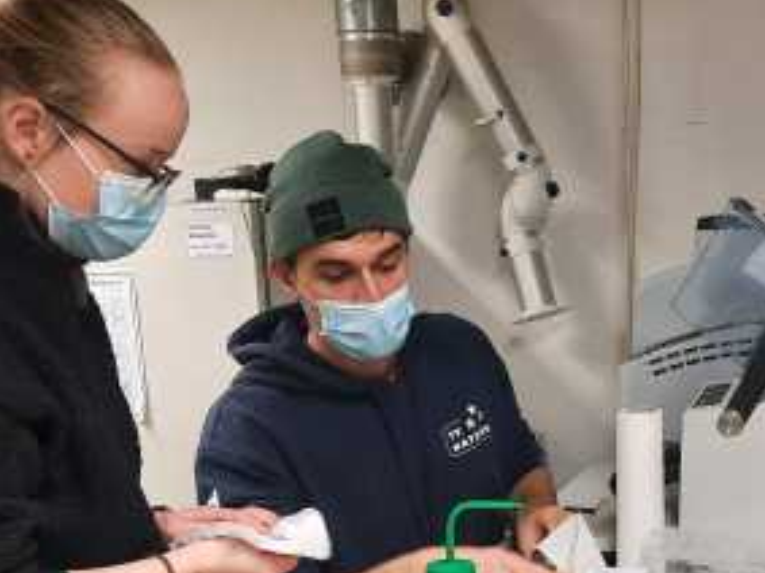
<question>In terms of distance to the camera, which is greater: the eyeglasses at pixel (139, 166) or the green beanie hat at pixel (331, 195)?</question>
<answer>The green beanie hat.</answer>
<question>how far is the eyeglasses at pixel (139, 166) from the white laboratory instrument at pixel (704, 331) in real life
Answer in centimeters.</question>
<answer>Approx. 94.2 cm.</answer>
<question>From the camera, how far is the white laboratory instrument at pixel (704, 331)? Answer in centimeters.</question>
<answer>Approx. 224.6 cm.</answer>
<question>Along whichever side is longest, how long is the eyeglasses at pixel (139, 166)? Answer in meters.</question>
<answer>Approx. 0.147 m.</answer>
